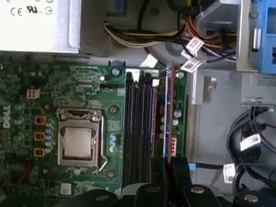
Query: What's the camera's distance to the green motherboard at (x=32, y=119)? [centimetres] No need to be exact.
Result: Approximately 36 centimetres.
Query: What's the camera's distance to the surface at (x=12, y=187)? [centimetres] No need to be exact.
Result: Approximately 37 centimetres.
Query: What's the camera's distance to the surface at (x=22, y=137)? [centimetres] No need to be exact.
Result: Approximately 36 centimetres.
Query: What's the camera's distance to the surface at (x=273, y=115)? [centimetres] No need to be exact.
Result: Approximately 37 centimetres.
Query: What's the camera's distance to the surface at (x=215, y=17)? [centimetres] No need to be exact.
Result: Approximately 26 centimetres.
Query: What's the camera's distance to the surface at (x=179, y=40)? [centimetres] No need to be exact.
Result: Approximately 35 centimetres.
